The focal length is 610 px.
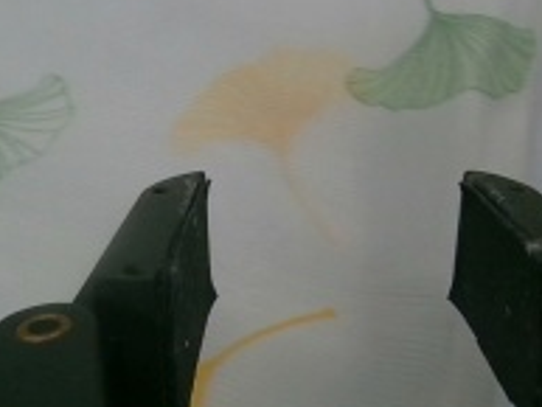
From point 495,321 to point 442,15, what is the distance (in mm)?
119

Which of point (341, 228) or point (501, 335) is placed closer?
point (501, 335)

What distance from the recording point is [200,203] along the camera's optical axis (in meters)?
0.095

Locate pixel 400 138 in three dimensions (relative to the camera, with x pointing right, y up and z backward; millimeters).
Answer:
(35, 17, -163)

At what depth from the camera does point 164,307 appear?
2.86 inches

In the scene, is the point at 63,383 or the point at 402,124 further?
the point at 402,124

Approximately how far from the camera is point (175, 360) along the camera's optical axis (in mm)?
75

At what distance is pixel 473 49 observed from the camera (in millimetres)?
173

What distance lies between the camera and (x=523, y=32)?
0.576 ft

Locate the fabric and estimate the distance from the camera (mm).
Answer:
[130, 49], 180 mm

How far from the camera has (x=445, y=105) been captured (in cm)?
16.6

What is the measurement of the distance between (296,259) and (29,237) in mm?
67

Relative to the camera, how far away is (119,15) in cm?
18.6

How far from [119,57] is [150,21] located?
0.61 inches

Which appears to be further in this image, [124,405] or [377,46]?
[377,46]

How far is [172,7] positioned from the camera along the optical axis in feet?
0.612

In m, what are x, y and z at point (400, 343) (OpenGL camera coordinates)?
(0.030, -0.032, -0.140)

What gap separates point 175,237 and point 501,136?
112 mm
